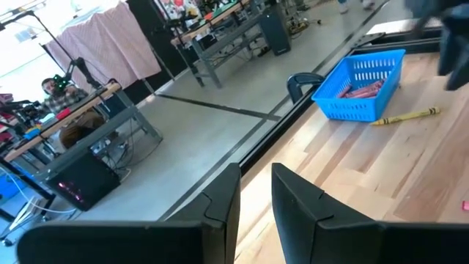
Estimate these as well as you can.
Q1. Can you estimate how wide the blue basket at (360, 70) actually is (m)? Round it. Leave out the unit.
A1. 0.16

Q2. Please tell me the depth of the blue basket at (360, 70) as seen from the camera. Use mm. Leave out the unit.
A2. 483

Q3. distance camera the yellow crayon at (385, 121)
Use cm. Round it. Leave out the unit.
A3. 38

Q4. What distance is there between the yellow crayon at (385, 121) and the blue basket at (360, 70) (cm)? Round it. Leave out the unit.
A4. 15

